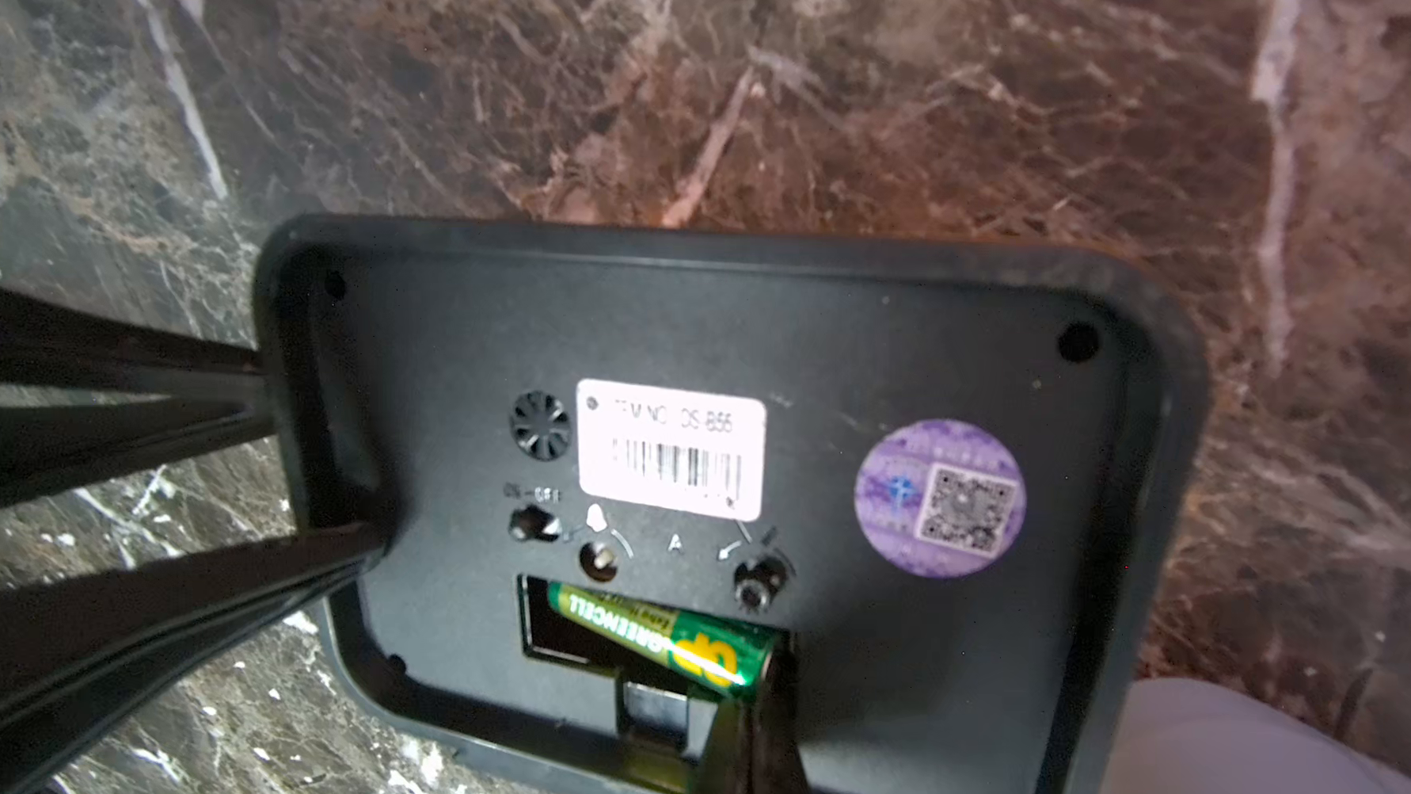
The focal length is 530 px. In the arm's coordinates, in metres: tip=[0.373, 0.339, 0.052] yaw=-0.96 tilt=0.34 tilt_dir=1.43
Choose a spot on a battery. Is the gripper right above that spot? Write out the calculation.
Battery: pixel (673, 640)
Going straight down, the gripper lands at: (785, 603)
Gap right in the picture ≈ -0.013 m
Gap up in the picture ≈ 0.015 m, after correcting for the viewing angle (in raw pixels, the point is below the landing spot)
Picture right, in the arm's axes = (cos(yaw), sin(yaw)) = (cos(-0.96), sin(-0.96)) = (0.574, -0.819)
Picture up, in the arm's axes = (-sin(yaw), cos(yaw)) = (0.819, 0.574)
Move = gap right · picture right + gap up · picture up = -0.013 · (0.574, -0.819) + 0.015 · (0.819, 0.574) = (0.005, 0.019) m
Target = tip + move = (0.373, 0.339) + (0.005, 0.019) = (0.378, 0.358) m
Length of the move = √(0.005² + 0.019²) = 0.01965 m
Lined up (within 0.02 m)? 0.01965 < 0.02, so yes
